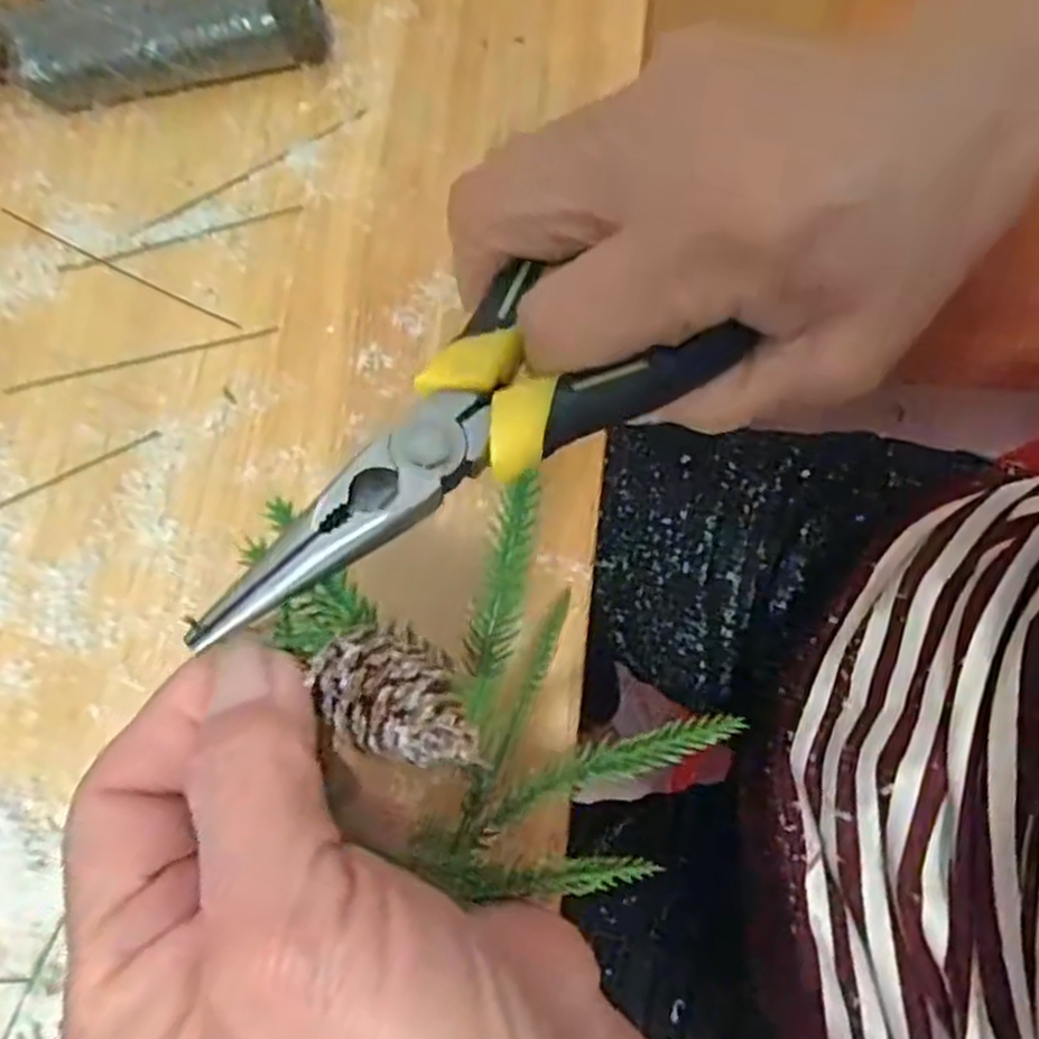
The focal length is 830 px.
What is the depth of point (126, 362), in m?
0.28
